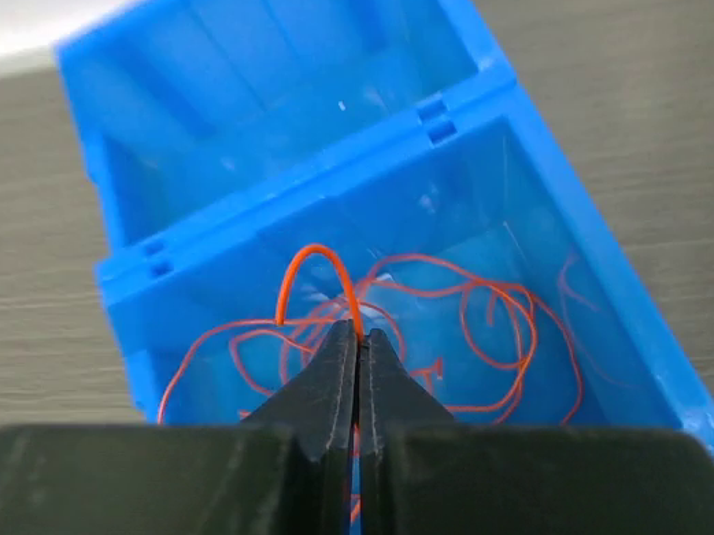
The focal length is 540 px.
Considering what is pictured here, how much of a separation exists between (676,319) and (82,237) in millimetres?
391

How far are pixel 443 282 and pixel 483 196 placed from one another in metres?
0.061

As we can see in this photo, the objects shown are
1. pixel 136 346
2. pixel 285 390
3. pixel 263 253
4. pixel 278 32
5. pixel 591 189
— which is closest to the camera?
pixel 285 390

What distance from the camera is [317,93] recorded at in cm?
37.1

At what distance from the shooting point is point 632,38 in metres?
0.327

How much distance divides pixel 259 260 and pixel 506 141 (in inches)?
4.82

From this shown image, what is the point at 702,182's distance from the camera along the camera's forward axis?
29.1cm

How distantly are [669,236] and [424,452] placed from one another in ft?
1.000

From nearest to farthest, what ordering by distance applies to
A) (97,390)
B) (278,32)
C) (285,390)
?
(285,390) < (278,32) < (97,390)

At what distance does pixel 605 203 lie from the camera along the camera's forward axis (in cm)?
30.3

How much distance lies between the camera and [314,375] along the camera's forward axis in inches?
4.11

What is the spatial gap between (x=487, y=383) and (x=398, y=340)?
5.5 centimetres

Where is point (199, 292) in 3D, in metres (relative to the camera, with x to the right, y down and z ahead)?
(-0.075, 0.012, 0.258)

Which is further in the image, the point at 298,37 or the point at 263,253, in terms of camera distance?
the point at 298,37

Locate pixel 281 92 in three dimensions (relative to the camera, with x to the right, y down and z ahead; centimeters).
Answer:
(-5.2, -12.0, 37.0)

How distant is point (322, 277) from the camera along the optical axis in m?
0.296

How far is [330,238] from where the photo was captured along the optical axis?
0.258 metres

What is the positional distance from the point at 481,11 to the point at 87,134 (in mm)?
273

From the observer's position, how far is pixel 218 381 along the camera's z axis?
0.327 metres

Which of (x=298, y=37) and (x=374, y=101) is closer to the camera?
(x=298, y=37)

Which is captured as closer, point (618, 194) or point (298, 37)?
point (618, 194)

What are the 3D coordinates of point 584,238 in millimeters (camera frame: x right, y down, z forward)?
(82, -10, 191)

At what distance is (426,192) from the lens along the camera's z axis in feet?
0.817
